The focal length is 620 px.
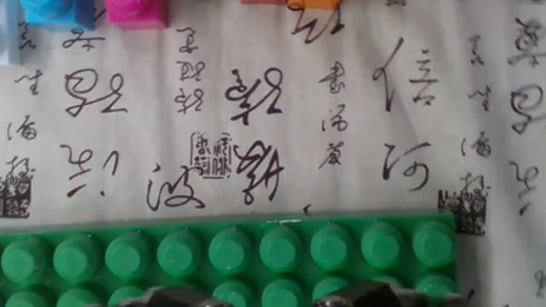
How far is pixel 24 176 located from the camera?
42.5 cm

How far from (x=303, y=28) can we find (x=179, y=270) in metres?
0.18

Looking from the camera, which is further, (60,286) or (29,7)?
(60,286)

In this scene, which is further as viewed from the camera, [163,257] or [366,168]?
[366,168]

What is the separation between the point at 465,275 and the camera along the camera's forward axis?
42.5 cm

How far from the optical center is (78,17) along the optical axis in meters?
0.39

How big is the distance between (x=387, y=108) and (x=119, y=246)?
195 millimetres

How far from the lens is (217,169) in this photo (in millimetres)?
423

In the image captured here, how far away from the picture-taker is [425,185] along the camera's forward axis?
42.3 centimetres

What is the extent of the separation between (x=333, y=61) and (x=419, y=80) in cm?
6.0

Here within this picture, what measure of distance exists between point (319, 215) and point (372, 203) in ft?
0.12

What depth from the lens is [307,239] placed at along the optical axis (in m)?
0.40

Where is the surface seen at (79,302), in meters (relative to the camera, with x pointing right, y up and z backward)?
(-0.117, -0.090, -0.388)

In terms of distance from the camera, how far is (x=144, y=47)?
41.9 centimetres

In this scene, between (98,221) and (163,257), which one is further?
(98,221)

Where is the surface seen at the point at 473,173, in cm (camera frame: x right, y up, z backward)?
(13.5, -1.3, -42.2)

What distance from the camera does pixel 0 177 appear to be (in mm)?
425

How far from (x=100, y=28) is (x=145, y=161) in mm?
95

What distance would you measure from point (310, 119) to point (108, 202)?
0.15 meters

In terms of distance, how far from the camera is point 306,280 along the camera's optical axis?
0.40 m

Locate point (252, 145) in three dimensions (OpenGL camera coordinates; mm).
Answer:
(-14, 5, -423)
